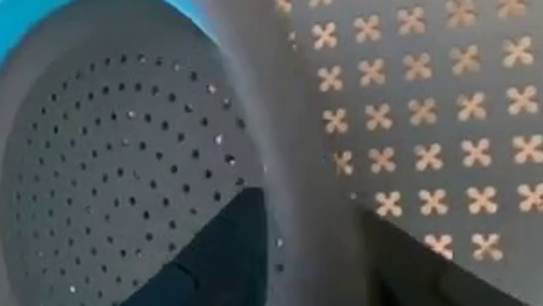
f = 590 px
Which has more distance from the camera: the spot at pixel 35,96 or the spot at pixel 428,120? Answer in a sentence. Comparing the spot at pixel 35,96 and the spot at pixel 428,120, the more distant object is the spot at pixel 35,96.
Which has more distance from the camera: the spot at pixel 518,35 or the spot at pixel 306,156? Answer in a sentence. Comparing the spot at pixel 518,35 and the spot at pixel 306,156, the more distant object is the spot at pixel 518,35.
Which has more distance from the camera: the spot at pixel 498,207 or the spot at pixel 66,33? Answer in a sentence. Comparing the spot at pixel 498,207 and the spot at pixel 66,33, the more distant object is the spot at pixel 66,33.
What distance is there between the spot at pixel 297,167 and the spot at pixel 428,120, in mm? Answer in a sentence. The distance separating the spot at pixel 297,167 and the spot at pixel 428,120 is roughly 75 millimeters.
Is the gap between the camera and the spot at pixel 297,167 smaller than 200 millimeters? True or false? true
